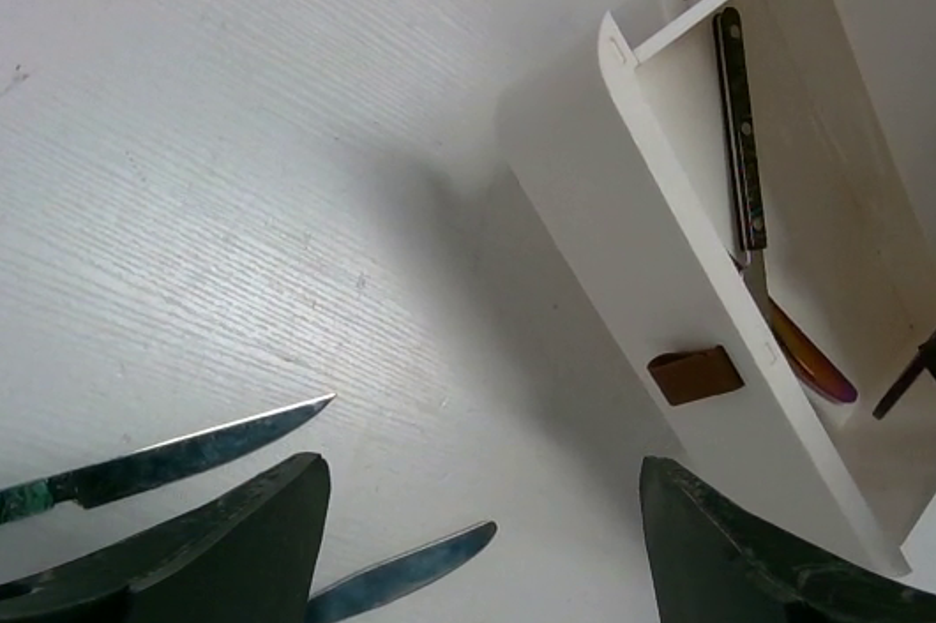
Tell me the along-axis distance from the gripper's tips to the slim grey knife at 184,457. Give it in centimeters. 8.5
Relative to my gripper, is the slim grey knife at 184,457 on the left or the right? left
